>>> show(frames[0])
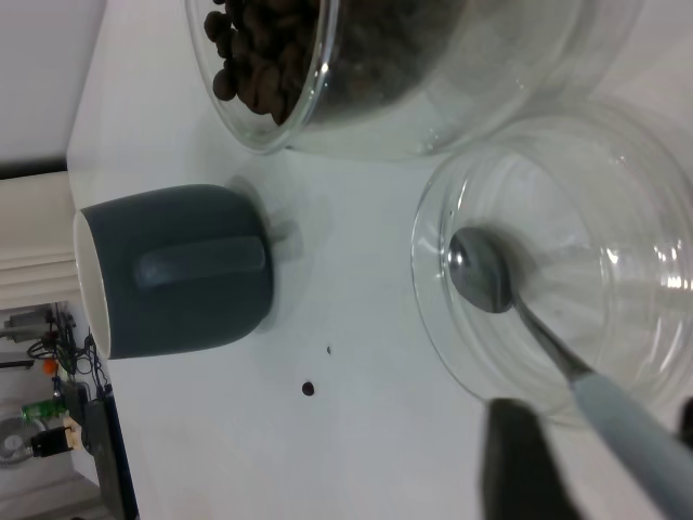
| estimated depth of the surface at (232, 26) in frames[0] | 6.8 inches |
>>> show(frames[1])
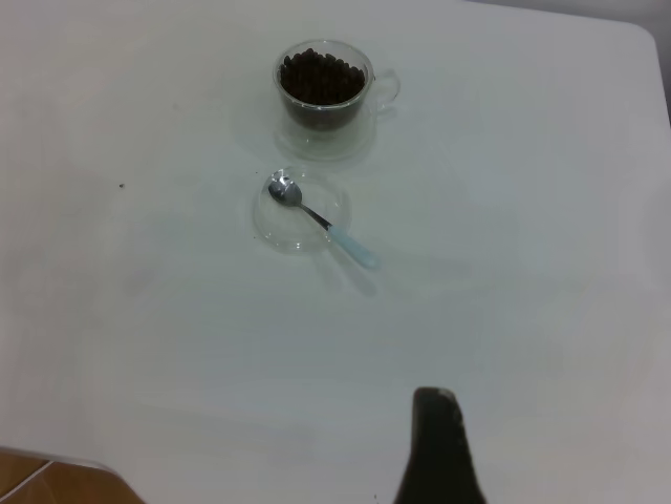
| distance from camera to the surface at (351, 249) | 21.3 inches |
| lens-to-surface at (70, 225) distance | 21.4 inches |
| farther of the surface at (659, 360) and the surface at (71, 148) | The surface at (71, 148) |
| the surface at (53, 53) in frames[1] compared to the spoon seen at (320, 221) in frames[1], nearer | The spoon seen at (320, 221) in frames[1] |
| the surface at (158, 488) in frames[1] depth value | 17.2 inches |
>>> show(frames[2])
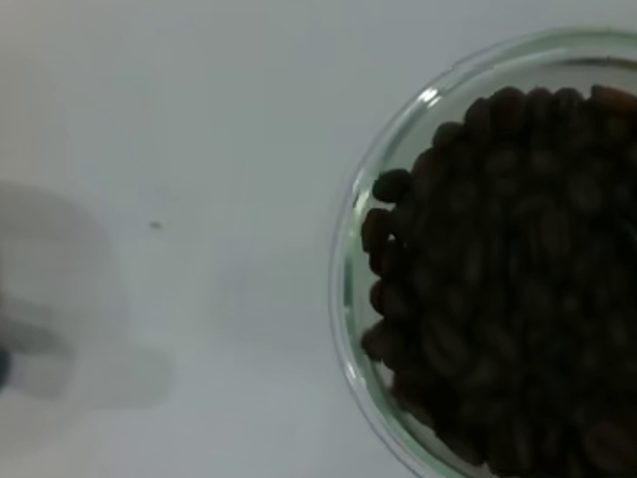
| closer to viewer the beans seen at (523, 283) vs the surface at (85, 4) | The beans seen at (523, 283) |
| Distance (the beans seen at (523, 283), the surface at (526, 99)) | 1.5 inches |
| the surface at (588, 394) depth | 7.5 inches |
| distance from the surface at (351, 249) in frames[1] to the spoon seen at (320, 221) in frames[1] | 1.5 inches |
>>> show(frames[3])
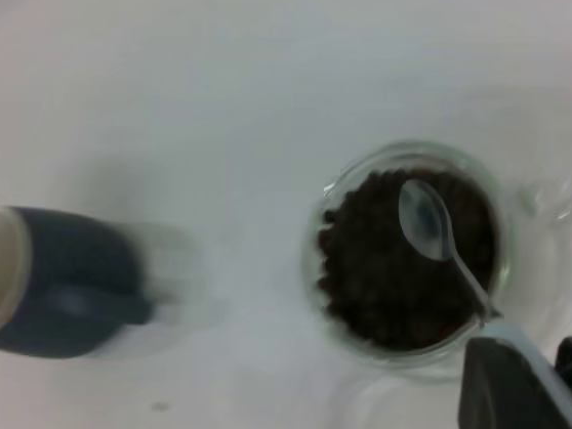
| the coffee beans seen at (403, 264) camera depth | 9.7 inches |
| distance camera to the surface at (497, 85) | 12.3 inches |
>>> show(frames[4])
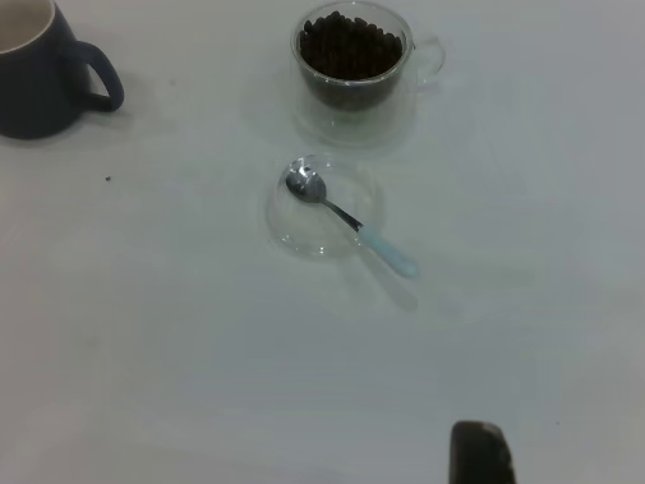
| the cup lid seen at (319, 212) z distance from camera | 22.1 inches |
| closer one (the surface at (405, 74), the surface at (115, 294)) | The surface at (115, 294) |
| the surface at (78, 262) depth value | 21.2 inches |
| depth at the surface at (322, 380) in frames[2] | 11.3 inches |
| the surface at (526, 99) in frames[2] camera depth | 8.3 inches |
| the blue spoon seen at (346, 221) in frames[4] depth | 21.9 inches |
